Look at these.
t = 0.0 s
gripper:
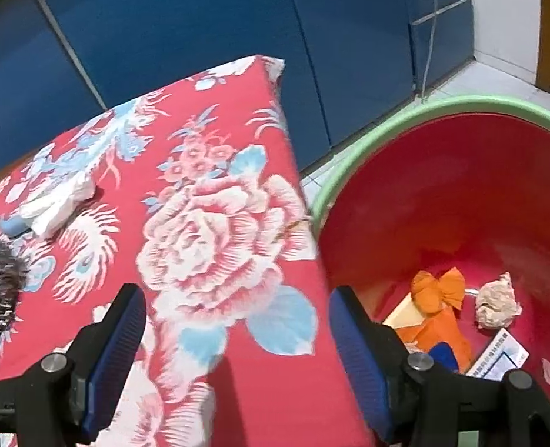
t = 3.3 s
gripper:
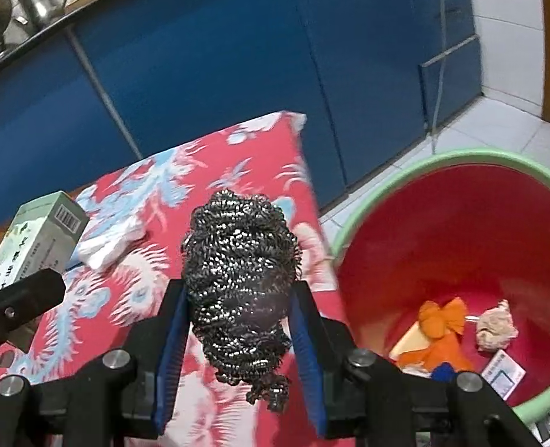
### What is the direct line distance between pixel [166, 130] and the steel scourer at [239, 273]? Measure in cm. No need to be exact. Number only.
66

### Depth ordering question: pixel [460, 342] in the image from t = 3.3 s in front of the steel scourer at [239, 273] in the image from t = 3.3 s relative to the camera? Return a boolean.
false

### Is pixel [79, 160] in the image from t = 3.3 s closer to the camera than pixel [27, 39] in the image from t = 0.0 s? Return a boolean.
false

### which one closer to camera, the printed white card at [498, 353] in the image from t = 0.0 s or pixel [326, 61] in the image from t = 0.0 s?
printed white card at [498, 353] in the image from t = 0.0 s

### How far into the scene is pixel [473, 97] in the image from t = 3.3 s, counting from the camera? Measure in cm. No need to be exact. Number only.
121

